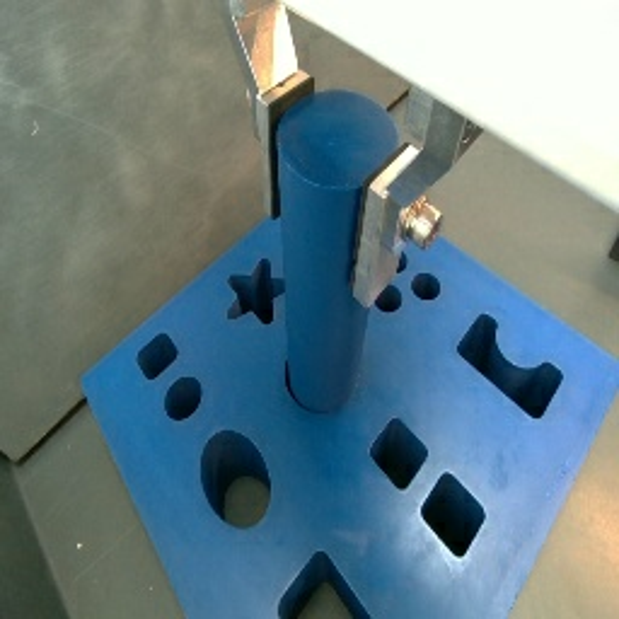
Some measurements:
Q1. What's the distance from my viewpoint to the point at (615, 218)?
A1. Its depth is about 0.332 m.

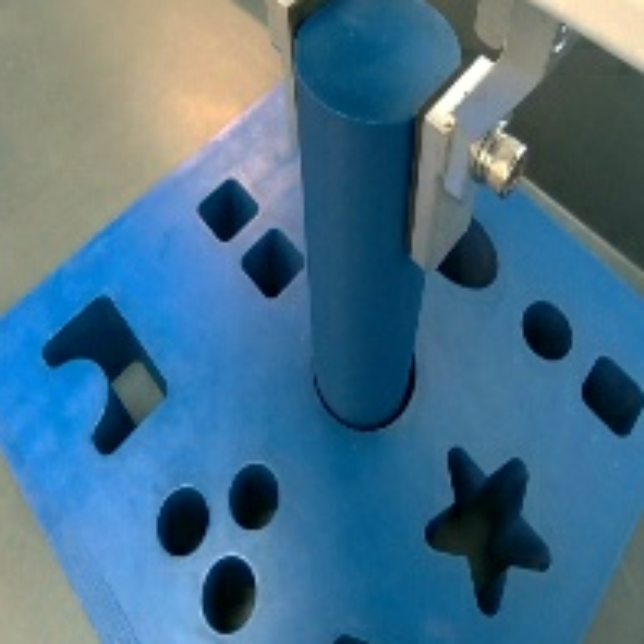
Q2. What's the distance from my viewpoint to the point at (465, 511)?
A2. Its depth is about 0.239 m.

